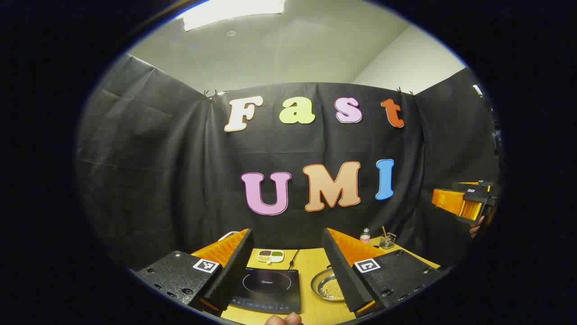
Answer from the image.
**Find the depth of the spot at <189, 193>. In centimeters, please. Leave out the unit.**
73.2

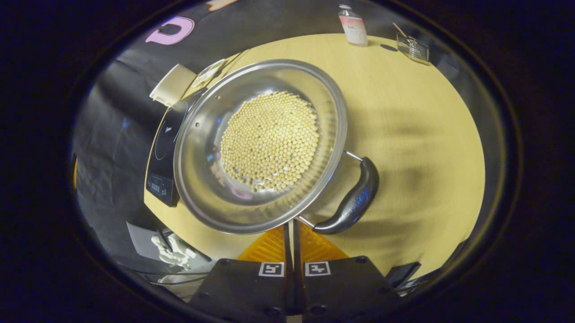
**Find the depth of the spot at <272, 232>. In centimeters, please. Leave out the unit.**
11.7

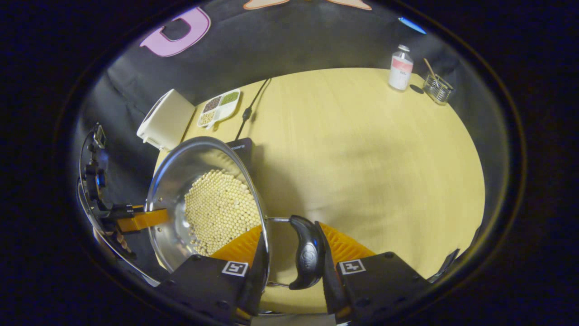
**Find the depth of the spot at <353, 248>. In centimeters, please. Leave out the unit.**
8.7

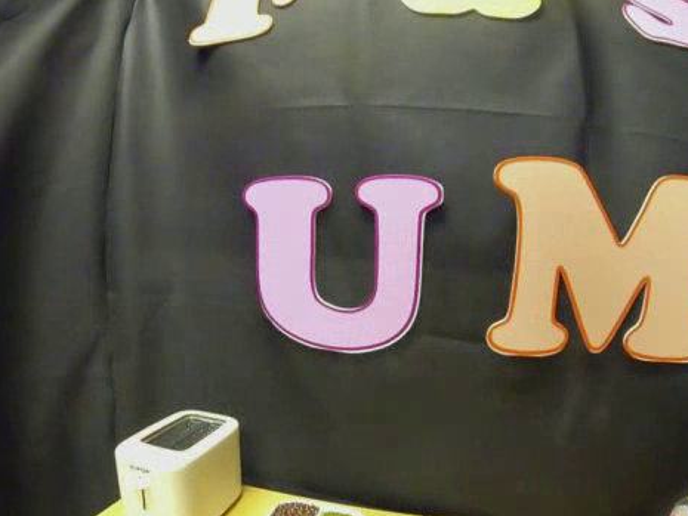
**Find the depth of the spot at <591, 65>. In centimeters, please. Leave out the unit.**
57.2

